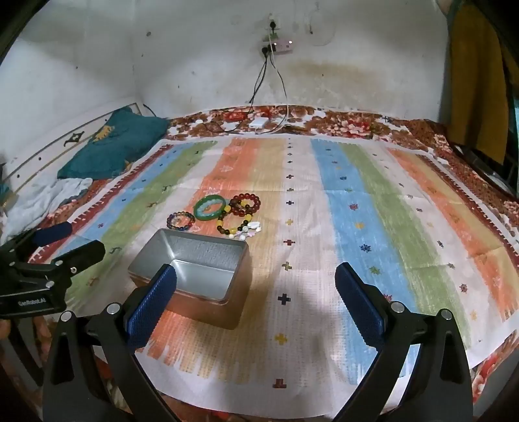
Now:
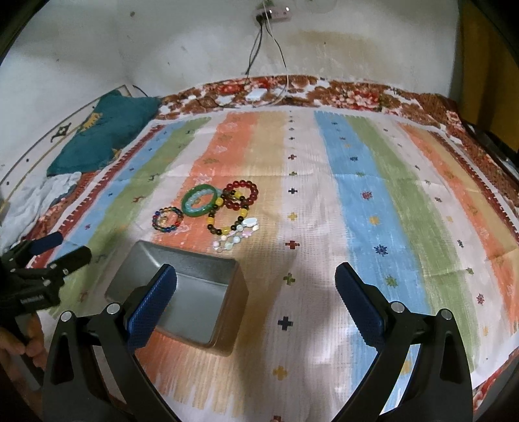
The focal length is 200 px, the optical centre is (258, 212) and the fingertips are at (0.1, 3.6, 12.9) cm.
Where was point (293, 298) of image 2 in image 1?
[290, 281]
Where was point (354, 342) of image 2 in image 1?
[344, 318]
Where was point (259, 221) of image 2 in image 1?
[261, 224]
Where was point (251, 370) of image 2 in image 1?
[254, 339]
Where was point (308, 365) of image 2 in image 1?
[306, 334]
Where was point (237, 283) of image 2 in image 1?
[244, 266]
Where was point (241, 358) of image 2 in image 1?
[246, 330]
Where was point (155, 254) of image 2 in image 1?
[172, 243]
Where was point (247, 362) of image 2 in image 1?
[251, 332]
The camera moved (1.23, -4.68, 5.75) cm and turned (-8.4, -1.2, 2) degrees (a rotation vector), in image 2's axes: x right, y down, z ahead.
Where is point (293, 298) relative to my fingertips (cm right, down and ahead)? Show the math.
Same point in image 1: (290, 281)
Lens distortion: too large to triangulate
Estimated depth ≈ 21.7 cm
Right of the camera ≈ 4.0 cm
Down from the camera ≈ 10.1 cm
Offset = (right, down, depth) - fingertips = (4.0, 10.1, 21.7) - (0.1, 3.6, 12.9) = (3.9, 6.5, 8.8) cm
Would closing now pinch that exact spot? no
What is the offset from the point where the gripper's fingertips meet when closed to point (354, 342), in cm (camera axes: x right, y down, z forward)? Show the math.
Same point in image 1: (344, 318)
Lens distortion: too large to triangulate
Estimated depth ≈ 16.5 cm
Right of the camera ≈ 10.4 cm
Down from the camera ≈ 14.2 cm
Offset = (right, down, depth) - fingertips = (10.4, 14.2, 16.5) - (0.1, 3.6, 12.9) = (10.3, 10.6, 3.6) cm
Would closing now pinch that exact spot? no
